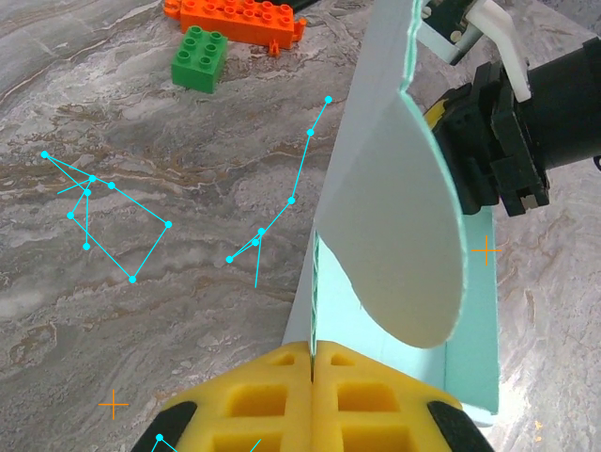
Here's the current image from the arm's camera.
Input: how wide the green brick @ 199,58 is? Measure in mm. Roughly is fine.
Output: I'd estimate 35 millimetres.
